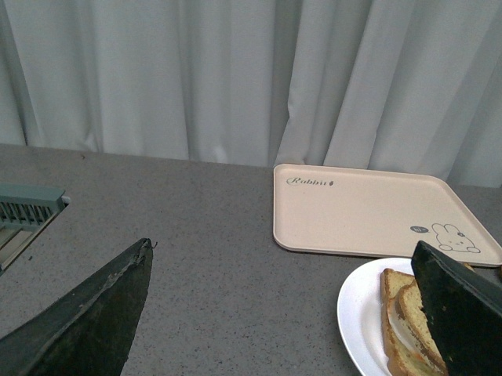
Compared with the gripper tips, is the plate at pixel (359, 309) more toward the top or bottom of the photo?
bottom
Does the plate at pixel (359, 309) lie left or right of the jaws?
right
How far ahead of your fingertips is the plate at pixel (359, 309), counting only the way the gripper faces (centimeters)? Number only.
18.3
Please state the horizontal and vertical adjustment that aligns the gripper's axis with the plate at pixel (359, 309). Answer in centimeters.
12.6 to the right, then 24.8 down
